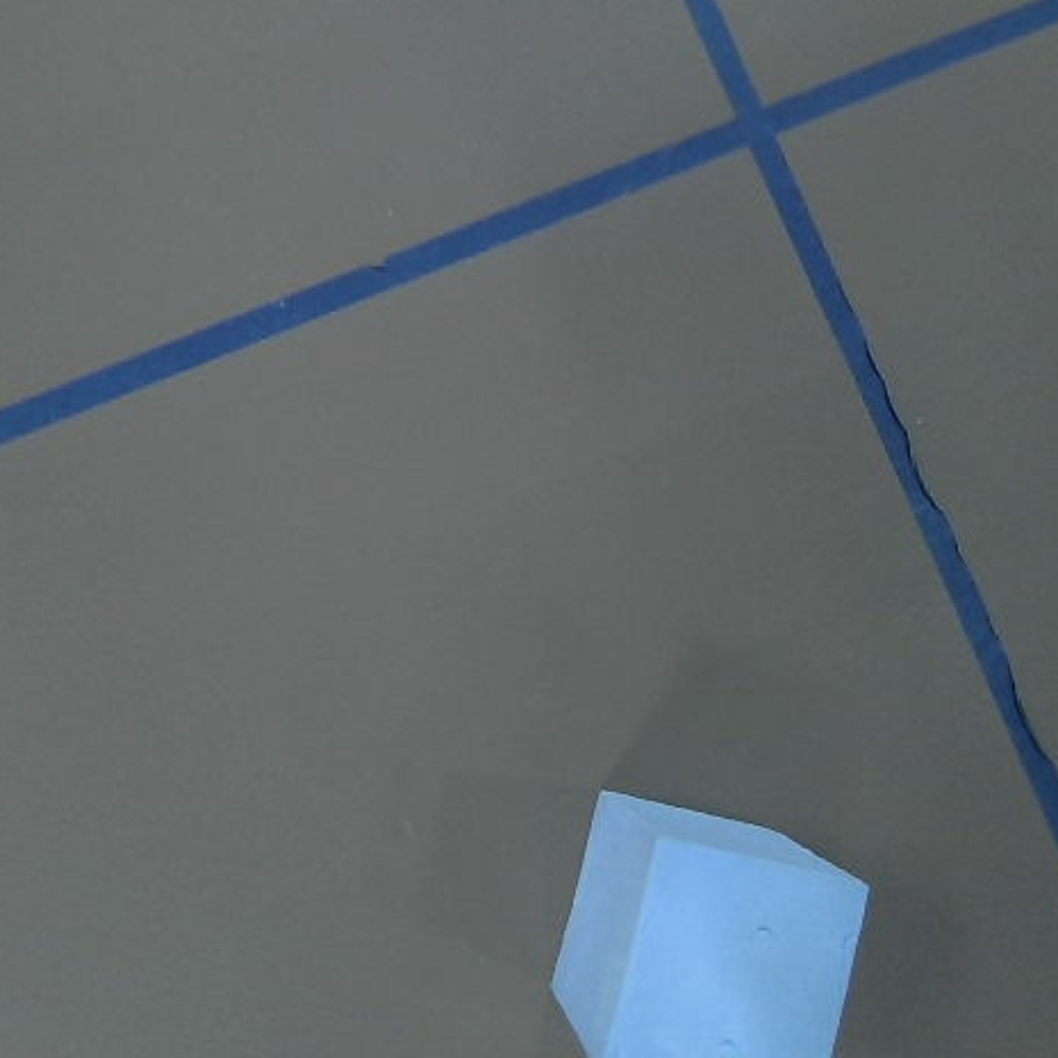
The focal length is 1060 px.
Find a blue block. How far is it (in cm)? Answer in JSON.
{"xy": [713, 933], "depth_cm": 27.5}
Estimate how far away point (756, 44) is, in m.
0.35
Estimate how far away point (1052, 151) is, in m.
0.37
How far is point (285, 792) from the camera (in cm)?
32.7
